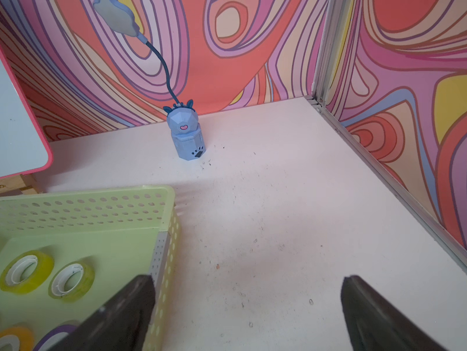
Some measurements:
fingers to the box seen at (80, 206) forward along the tool axis (centimeters): 16
the box seen at (80, 206) horizontal side vs hand: left
